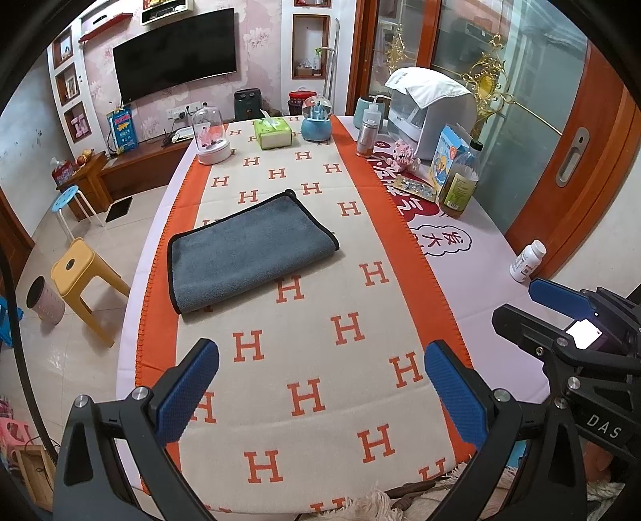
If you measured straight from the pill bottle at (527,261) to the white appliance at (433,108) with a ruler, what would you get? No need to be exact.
about 47 centimeters
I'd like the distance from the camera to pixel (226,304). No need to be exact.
about 37 centimeters
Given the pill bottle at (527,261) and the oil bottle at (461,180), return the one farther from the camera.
the oil bottle
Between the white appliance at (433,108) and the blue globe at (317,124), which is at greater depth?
the blue globe
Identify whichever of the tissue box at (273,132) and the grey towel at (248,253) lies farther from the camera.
the tissue box
